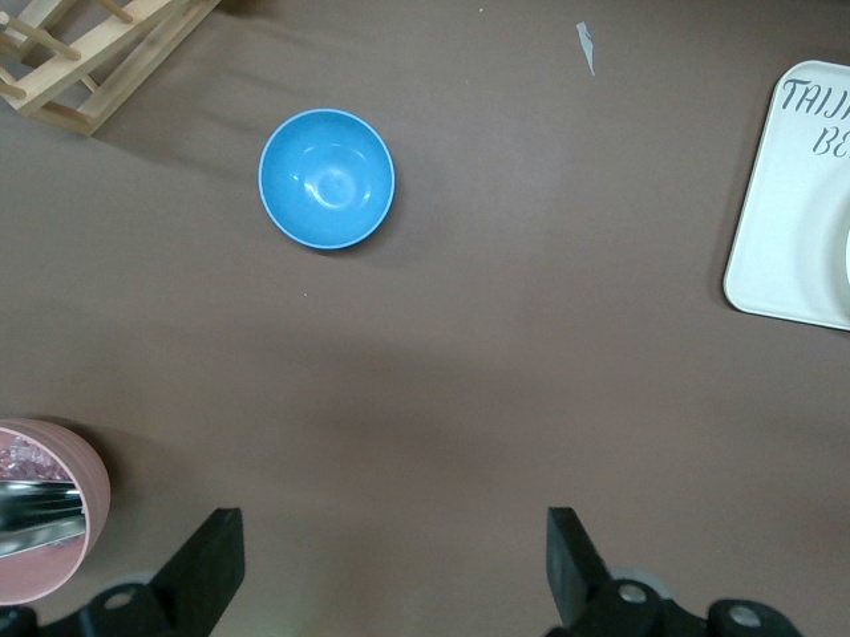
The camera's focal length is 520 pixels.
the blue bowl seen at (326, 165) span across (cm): 13.4
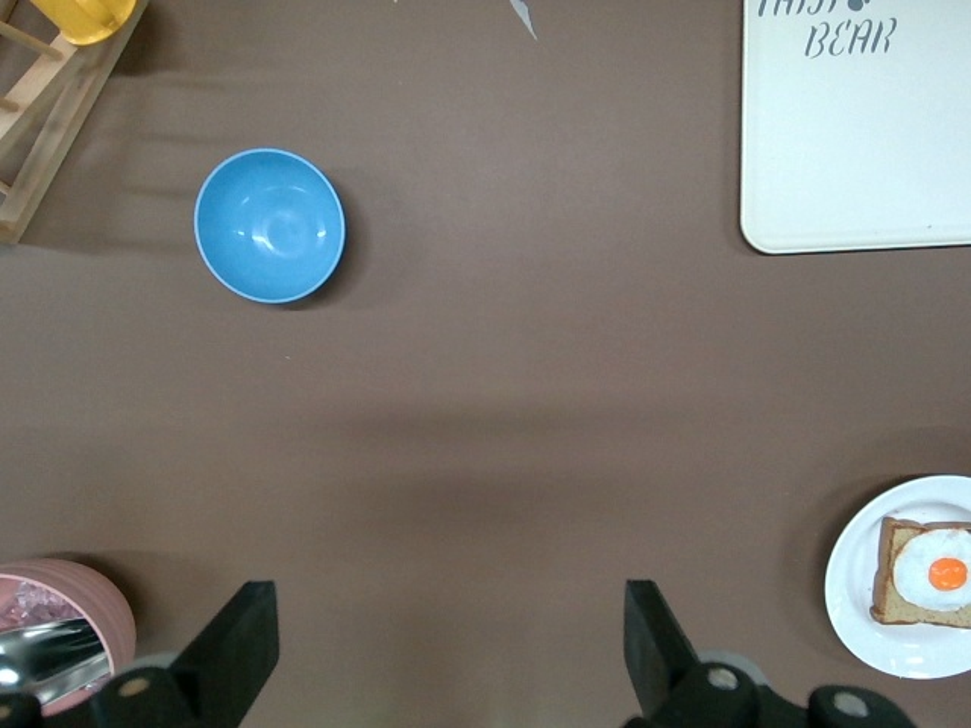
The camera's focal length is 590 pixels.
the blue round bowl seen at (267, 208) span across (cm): 13.3
